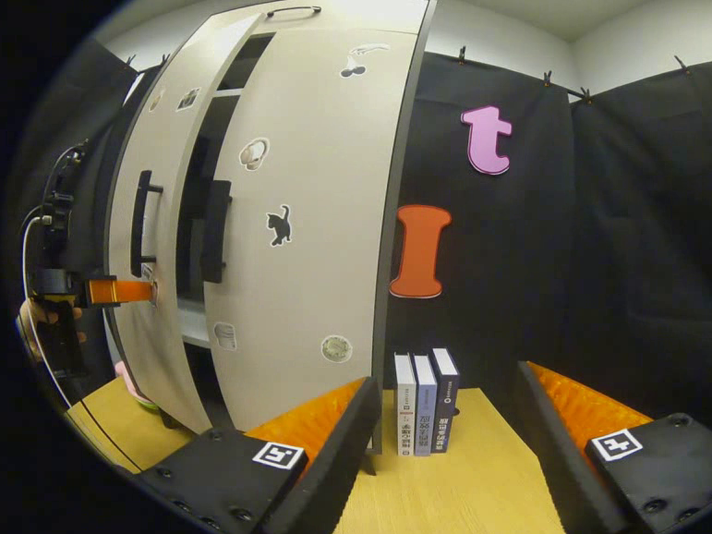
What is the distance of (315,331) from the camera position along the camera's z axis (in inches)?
16.66

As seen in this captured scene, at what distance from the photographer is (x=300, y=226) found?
41.1cm

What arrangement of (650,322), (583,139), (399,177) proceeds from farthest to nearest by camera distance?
(583,139) > (650,322) > (399,177)

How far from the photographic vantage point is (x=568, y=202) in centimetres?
85.7

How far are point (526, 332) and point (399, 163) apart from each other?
0.857 m

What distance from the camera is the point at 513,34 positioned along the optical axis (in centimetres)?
122.6

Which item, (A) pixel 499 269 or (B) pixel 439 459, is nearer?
(B) pixel 439 459

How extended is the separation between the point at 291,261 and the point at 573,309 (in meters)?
0.992

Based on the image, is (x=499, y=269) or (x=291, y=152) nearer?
(x=291, y=152)

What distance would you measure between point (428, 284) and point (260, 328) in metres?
0.603

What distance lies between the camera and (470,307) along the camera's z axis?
0.912 m

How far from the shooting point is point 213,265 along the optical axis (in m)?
0.396

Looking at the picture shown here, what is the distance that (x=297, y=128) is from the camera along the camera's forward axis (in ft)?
1.316

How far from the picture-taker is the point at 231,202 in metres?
0.420

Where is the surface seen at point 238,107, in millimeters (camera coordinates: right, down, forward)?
(-225, -294, 412)

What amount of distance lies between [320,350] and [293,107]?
42.2 centimetres

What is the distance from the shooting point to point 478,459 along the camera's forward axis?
0.524 metres

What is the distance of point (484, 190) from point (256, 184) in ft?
2.530

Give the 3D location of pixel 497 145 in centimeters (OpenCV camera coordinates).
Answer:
(48.5, -50.1, 88.6)

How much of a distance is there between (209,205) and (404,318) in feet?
2.348

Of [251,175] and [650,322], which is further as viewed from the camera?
[650,322]

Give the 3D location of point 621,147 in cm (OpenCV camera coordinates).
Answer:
(89.8, -48.4, 63.3)

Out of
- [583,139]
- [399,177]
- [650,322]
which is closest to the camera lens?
[399,177]
